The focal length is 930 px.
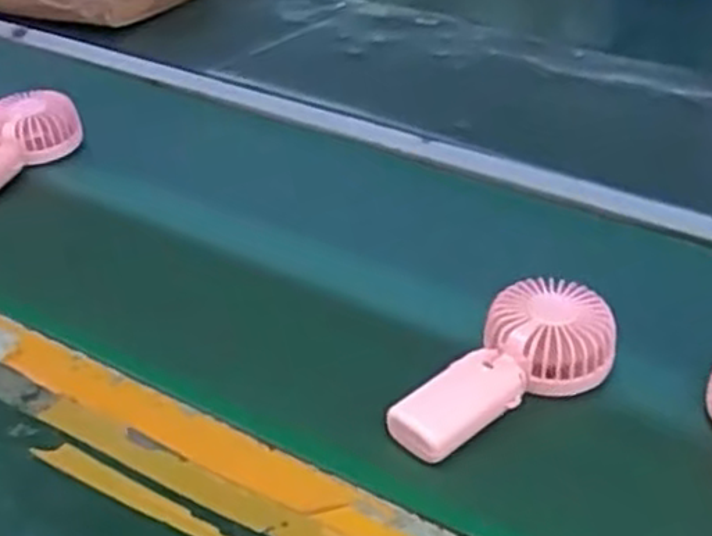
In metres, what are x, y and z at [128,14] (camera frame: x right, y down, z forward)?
(-0.297, -0.330, 1.206)

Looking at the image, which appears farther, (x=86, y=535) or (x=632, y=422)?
(x=632, y=422)

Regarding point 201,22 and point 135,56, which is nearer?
point 135,56

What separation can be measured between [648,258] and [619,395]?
164mm

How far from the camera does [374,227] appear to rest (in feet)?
2.689

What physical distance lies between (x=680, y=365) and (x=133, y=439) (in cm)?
36.8

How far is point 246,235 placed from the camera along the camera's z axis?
816mm

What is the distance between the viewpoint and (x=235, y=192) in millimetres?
867

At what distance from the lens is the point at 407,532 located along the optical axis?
20.52 inches

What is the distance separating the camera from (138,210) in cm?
84.1

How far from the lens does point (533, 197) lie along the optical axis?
2.739ft

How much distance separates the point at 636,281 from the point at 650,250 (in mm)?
52

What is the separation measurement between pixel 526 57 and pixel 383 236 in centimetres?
43.8

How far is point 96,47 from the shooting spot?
1139 mm

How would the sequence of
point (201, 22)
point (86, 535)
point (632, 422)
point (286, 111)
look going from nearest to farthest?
point (86, 535), point (632, 422), point (286, 111), point (201, 22)

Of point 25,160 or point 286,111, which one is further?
point 286,111

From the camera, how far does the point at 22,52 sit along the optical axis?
1.139 m

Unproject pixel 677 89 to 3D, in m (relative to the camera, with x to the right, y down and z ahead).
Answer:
(0.378, -0.209, 1.094)

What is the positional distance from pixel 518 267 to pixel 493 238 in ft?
0.130

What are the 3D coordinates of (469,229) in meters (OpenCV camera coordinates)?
(0.097, -0.033, 0.793)

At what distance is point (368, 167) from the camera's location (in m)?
0.908

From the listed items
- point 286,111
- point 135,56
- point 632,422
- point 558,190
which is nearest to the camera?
point 632,422

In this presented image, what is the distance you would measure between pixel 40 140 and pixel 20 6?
39.1cm
